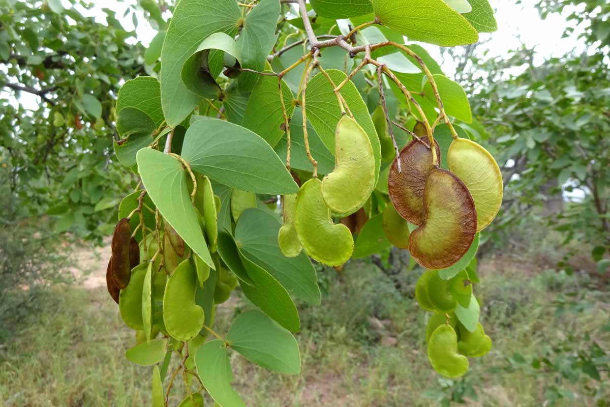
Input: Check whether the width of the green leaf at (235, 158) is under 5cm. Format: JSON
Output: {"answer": true}
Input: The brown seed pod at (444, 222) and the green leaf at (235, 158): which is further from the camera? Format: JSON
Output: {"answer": "green leaf"}
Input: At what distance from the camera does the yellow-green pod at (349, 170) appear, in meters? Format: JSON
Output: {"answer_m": 0.260}
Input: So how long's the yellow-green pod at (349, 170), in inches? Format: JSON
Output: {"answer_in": 1.7}
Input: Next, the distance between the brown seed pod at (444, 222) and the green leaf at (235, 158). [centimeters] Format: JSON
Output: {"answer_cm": 11.9}
